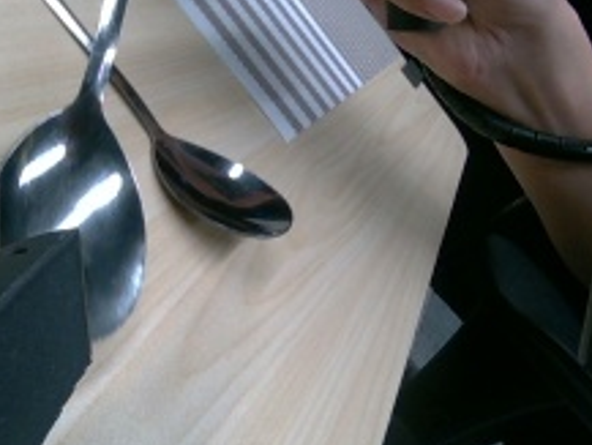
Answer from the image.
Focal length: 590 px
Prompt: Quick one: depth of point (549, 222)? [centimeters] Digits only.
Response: 32.4

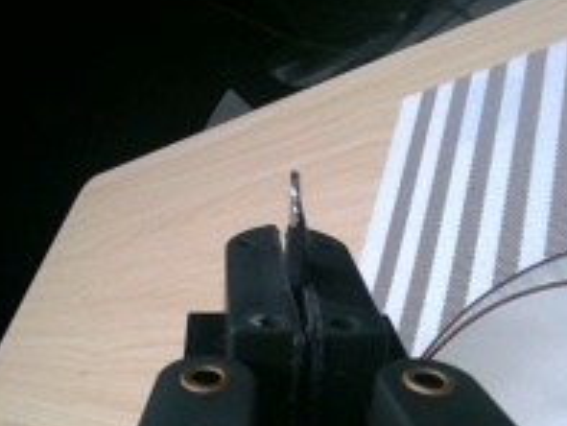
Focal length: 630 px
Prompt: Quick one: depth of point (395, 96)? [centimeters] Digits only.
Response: 43.6

